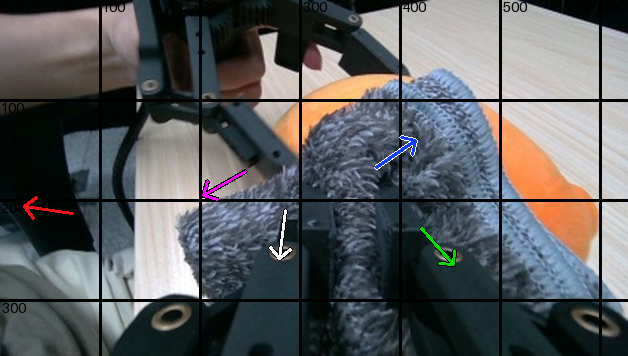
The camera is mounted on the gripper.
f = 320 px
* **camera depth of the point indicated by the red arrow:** 377 mm
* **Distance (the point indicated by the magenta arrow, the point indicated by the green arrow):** 220 mm
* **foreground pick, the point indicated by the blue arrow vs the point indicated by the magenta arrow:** the point indicated by the blue arrow
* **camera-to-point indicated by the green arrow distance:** 64 mm
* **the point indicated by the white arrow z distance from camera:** 66 mm
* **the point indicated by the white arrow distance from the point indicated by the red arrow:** 457 mm
